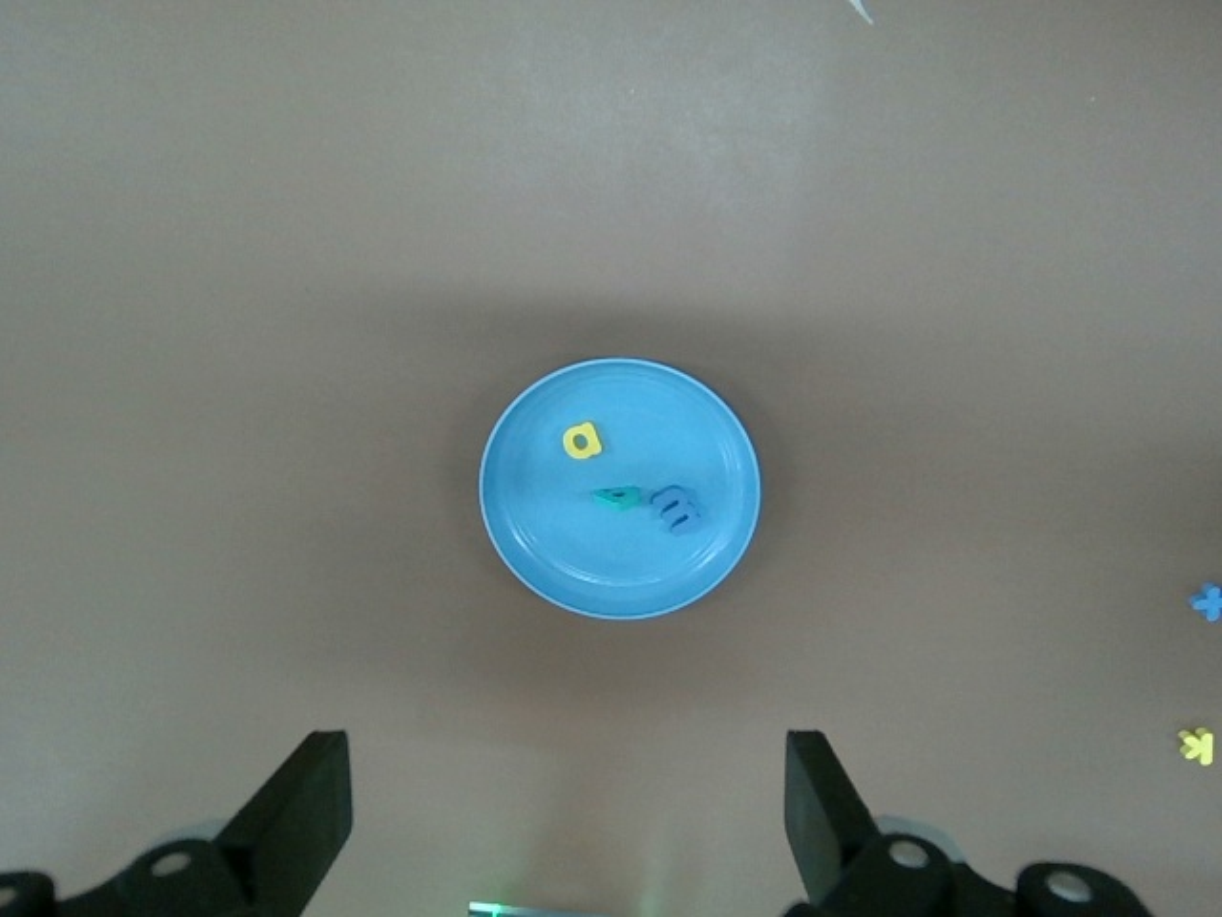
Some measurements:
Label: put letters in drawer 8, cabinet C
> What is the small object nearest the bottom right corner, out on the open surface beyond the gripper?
It is a small yellow letter that looks like a K.
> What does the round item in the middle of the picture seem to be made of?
It seems to be made of plastic.
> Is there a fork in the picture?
No, there is no fork in view.
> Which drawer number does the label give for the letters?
Drawer 8
> How wide does the blue plate at pixel (554, 545) measure? Measure in inches. Round it. Number only.
8
